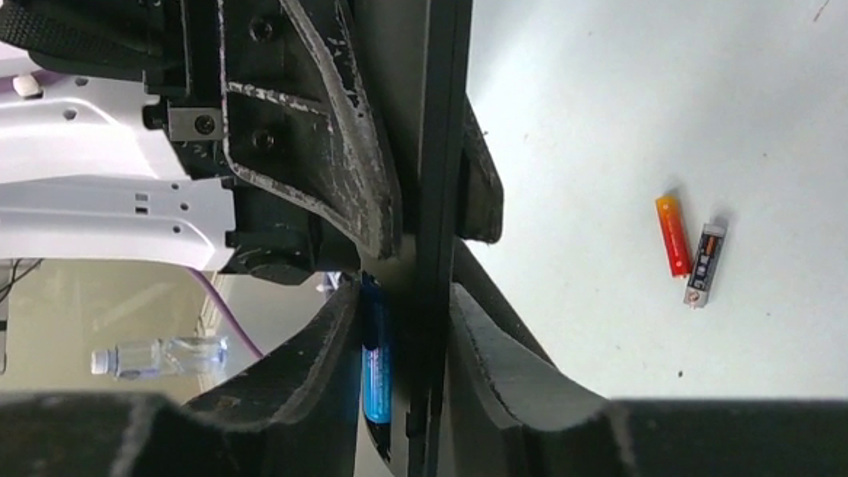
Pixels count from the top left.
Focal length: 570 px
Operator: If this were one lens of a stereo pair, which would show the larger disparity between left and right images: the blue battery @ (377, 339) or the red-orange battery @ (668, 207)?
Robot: the blue battery
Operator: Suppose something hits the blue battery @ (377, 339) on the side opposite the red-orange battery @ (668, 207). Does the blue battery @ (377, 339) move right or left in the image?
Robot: right
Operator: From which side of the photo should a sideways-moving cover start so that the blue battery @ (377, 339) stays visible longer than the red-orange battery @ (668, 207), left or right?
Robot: right
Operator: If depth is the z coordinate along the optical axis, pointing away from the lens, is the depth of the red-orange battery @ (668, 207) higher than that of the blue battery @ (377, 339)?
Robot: yes
